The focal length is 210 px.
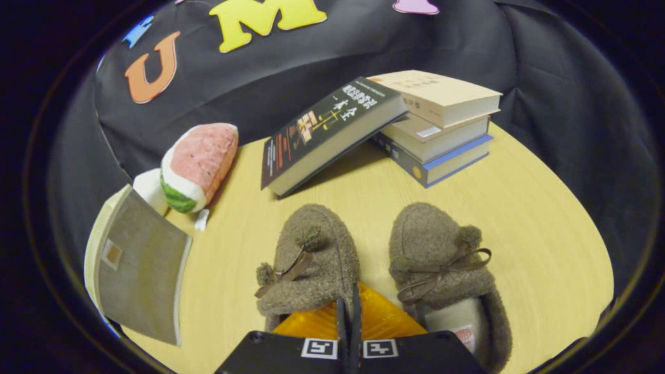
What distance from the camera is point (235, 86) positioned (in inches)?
21.30

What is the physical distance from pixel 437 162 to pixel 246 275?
1.063ft

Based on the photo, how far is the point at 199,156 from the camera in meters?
0.363

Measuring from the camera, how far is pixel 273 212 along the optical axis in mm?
328

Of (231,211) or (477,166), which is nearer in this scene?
(477,166)

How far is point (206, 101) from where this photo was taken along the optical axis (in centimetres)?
55.6

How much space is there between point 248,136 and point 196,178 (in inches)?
15.04

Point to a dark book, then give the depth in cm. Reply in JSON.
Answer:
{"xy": [326, 131], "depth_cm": 30.5}

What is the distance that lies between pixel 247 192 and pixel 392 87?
1.178ft

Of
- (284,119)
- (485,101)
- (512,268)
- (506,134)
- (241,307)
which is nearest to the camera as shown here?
(512,268)

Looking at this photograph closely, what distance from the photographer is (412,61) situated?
51.4 cm

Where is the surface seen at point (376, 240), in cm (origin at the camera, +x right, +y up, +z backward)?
(5.2, -7.4, -23.3)

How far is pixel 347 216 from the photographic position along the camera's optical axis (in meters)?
0.281

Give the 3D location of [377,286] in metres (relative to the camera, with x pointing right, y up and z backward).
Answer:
(0.044, -0.117, -0.184)

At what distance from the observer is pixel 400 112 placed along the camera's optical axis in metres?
0.270

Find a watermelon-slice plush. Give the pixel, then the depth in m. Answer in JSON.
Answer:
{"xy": [199, 166], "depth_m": 0.351}

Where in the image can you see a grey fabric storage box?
[138,268]

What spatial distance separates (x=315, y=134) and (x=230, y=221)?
23.1cm

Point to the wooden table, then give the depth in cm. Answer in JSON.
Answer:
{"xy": [516, 230], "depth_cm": 17.2}

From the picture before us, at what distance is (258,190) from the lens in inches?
15.20

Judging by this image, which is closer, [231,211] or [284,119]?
[231,211]
